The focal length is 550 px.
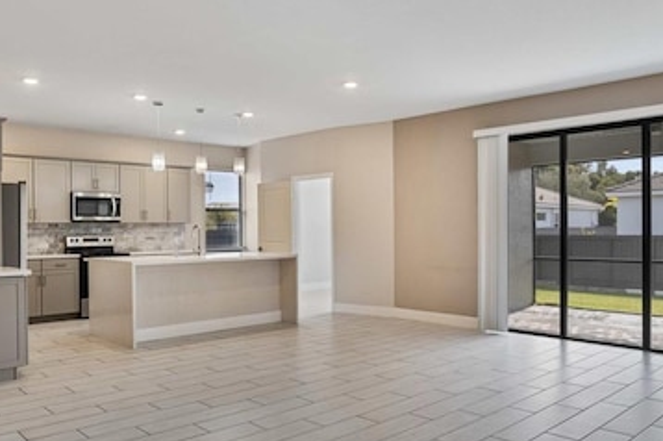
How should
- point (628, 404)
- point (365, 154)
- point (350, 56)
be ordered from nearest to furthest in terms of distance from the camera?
point (628, 404)
point (350, 56)
point (365, 154)

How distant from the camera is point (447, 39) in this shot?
4.70 m

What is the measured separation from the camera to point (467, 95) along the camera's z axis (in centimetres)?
671

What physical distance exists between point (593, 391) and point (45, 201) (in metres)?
7.29

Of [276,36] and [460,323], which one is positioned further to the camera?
[460,323]

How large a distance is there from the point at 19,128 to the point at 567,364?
303 inches

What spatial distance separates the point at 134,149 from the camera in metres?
9.01

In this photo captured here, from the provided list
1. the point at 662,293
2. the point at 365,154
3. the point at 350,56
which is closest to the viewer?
the point at 350,56

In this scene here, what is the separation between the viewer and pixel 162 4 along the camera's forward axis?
3.86 m

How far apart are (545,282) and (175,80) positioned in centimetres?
486

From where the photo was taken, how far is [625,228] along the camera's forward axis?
6211 millimetres

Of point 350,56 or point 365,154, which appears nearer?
point 350,56

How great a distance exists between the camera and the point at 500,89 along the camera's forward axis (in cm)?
646

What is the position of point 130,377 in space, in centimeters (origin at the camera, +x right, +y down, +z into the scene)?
(-177, 137, 469)

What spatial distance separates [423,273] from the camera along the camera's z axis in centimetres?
773

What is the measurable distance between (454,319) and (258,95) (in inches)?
150

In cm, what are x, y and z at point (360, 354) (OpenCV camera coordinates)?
(28, 137, 563)

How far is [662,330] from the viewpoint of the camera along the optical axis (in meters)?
6.79

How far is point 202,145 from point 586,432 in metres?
8.05

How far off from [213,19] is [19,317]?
3.00 m

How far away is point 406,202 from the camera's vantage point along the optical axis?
796 centimetres

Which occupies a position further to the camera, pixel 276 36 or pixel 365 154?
pixel 365 154

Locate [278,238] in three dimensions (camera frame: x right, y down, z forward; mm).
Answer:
(-938, 314, 9532)
